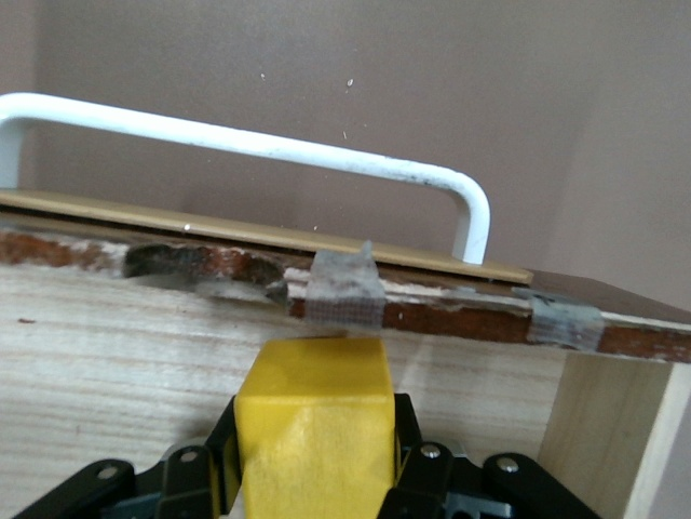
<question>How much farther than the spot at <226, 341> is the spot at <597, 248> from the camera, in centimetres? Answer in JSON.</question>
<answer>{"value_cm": 13.9}</answer>
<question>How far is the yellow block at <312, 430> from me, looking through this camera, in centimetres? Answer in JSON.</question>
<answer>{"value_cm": 12.8}</answer>
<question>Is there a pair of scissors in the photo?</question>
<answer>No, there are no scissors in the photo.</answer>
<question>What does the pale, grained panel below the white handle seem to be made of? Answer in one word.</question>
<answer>Wood</answer>
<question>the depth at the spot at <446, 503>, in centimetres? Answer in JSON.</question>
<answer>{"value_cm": 9.7}</answer>
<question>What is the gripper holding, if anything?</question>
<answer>A yellow block</answer>
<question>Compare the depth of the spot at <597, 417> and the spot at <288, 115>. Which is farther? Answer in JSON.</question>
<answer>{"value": "spot at <288, 115>"}</answer>
